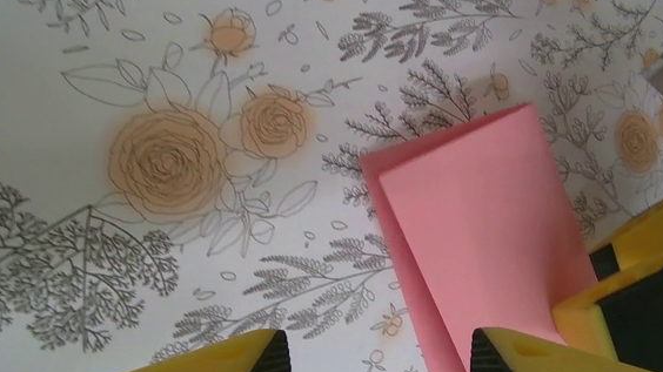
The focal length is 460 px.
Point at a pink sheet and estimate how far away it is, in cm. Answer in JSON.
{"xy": [479, 225], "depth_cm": 19.6}
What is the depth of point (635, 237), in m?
0.218
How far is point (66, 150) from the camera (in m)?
0.152
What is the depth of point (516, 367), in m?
0.070
